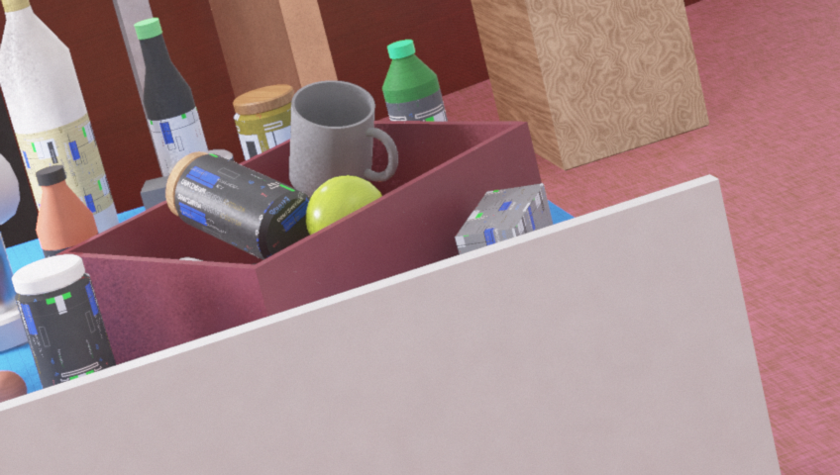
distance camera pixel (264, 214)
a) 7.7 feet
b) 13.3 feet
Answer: a) 7.7 feet
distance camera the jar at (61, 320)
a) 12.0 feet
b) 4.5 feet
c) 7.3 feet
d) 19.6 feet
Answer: c) 7.3 feet
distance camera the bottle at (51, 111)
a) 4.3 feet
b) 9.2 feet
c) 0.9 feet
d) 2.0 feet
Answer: b) 9.2 feet
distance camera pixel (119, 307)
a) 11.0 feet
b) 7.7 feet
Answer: b) 7.7 feet
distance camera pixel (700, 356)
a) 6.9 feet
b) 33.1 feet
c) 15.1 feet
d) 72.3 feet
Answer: a) 6.9 feet
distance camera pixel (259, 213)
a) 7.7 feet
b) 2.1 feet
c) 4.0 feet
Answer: a) 7.7 feet
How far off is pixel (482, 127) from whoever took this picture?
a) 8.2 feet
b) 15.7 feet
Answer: a) 8.2 feet
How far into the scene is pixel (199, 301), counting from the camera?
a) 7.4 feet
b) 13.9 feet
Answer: a) 7.4 feet
